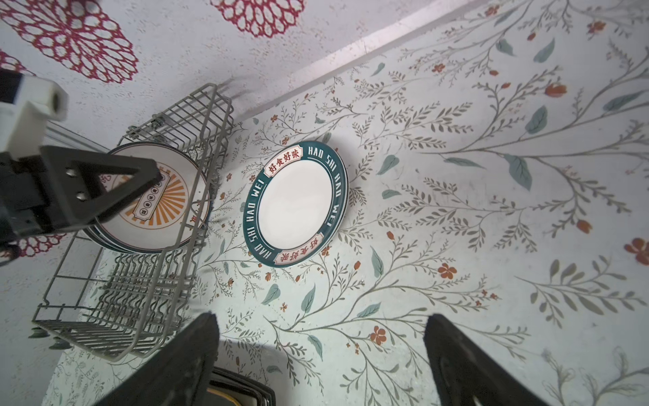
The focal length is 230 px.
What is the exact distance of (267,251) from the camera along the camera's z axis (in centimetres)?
31.9

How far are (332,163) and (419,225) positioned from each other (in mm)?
136

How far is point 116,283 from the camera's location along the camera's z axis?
0.532 m

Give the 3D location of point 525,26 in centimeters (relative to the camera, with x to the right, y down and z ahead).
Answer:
(24.1, -19.0, 26.8)

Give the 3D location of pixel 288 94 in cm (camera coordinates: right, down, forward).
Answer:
(-7.4, -21.0, 49.4)

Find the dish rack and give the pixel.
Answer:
(91, 334)

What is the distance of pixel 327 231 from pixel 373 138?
0.462 feet

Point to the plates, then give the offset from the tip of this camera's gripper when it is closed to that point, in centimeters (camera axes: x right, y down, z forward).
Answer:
[158, 210], offset (-28.6, -2.8, 30.3)

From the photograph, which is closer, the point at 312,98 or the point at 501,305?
the point at 501,305

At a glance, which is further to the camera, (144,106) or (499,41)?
(144,106)

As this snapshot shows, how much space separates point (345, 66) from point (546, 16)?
0.273m

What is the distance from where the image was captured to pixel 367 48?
1.371 ft

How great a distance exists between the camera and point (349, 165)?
325mm

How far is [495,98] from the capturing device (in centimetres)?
25.5

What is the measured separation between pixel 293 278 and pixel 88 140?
2.754 feet

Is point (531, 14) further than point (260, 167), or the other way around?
point (260, 167)

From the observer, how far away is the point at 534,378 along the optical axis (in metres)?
0.168

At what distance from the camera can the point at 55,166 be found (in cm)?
19.4

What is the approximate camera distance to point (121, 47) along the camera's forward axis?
445 millimetres
